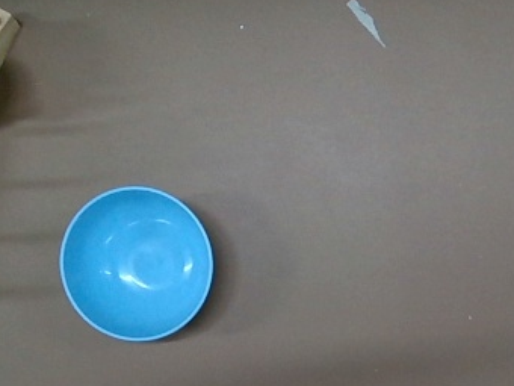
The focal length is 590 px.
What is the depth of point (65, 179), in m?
0.556
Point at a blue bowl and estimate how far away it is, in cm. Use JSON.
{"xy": [135, 253], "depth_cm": 54.6}
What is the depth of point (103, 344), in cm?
56.5
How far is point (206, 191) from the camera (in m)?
0.553
